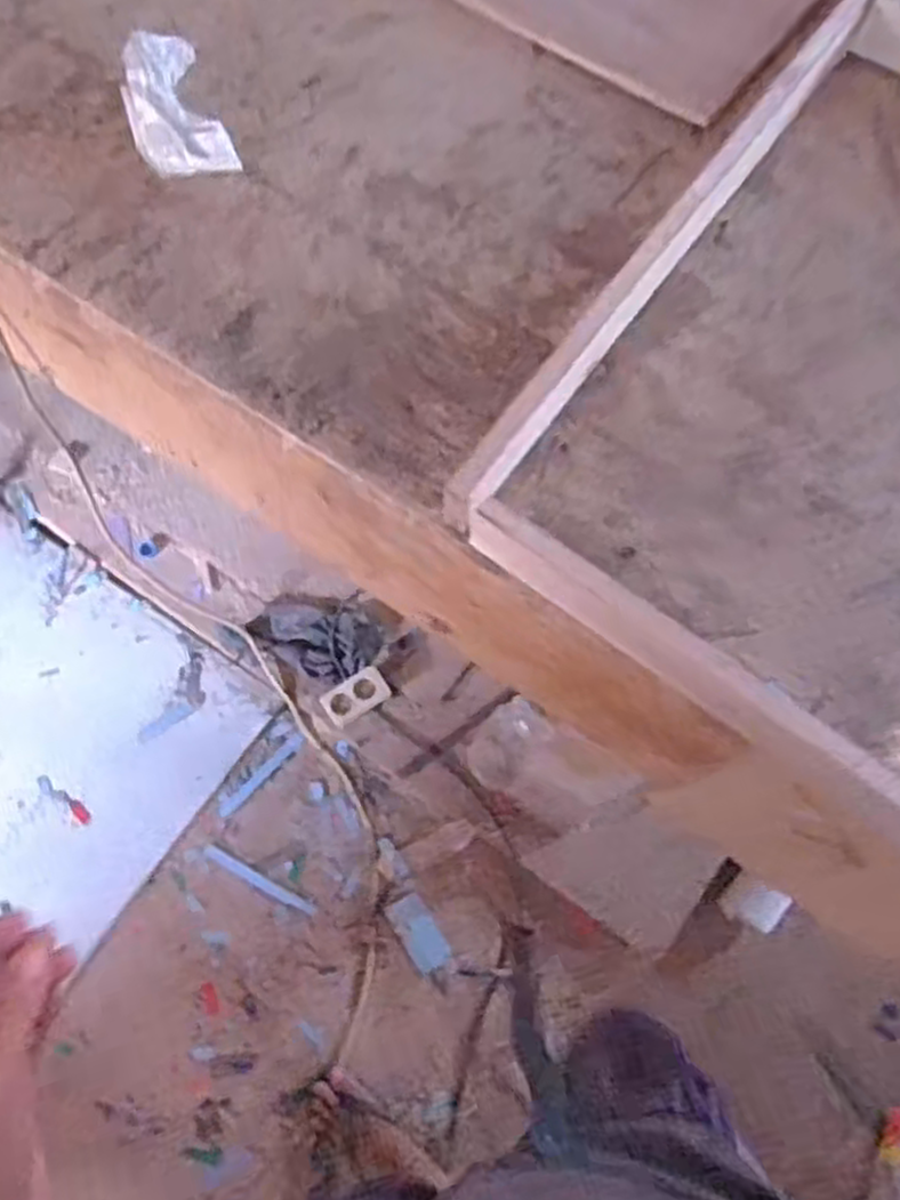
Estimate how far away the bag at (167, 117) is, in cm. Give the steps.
Edge pixels: (138, 30), (198, 177)
Physical size ≈ 14.2 cm
Apparent size = √((198 − 138)² + (177 − 30)²) = 159 px
Focal length ≈ 890 px
Distance from the camera = focal length × physical size ÷ apparent size = 890 × 14.2 ÷ 159 = 79.5 cm
